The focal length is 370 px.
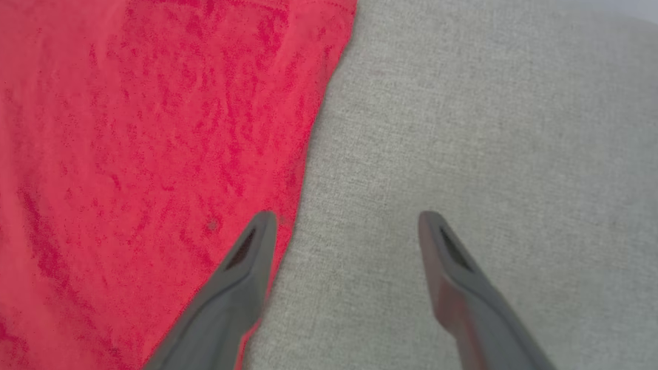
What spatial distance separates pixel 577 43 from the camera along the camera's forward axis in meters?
0.245

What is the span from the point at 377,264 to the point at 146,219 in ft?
0.437

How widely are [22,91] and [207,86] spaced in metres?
0.114

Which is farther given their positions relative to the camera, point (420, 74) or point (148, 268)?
point (420, 74)

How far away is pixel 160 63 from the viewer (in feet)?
0.752

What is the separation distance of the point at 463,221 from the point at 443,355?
77 mm

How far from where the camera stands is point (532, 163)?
0.218m

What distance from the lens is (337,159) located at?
0.215 metres

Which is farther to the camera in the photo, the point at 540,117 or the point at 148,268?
the point at 540,117

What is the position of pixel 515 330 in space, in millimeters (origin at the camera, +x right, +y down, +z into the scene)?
(36, 28, 66)

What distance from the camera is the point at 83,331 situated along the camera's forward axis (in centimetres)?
19.4

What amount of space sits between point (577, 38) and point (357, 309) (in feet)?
0.787

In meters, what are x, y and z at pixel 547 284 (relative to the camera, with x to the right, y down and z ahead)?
(0.127, 0.058, 0.202)

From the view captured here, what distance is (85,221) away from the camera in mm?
206

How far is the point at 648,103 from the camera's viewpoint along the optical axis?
9.23 inches

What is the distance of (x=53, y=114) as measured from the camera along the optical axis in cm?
22.0

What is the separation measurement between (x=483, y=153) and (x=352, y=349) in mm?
139

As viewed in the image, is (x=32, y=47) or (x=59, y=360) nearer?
(x=59, y=360)

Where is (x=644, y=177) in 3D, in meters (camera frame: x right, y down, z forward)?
(0.203, -0.005, 0.220)

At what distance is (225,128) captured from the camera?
0.219 metres

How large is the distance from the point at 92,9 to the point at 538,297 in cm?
33.1
